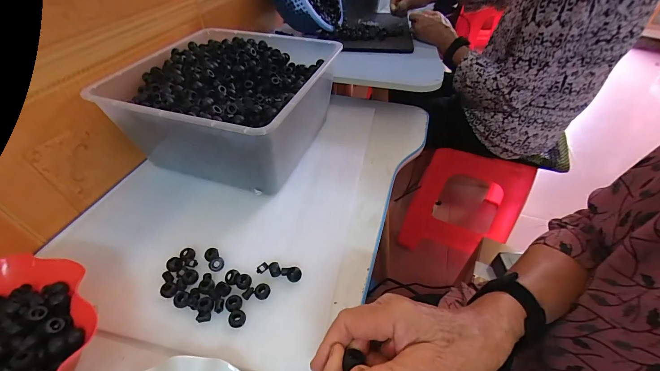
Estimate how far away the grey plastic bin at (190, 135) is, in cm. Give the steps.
Edges: (80, 95), (330, 95)
True size ~ 44.1 cm
Apparent size = 330 - 80 = 250 px
Focal length ~ 290 px
Distance = focal length * true size / apparent size = 290 * 44.1 / 250 = 51.2 cm
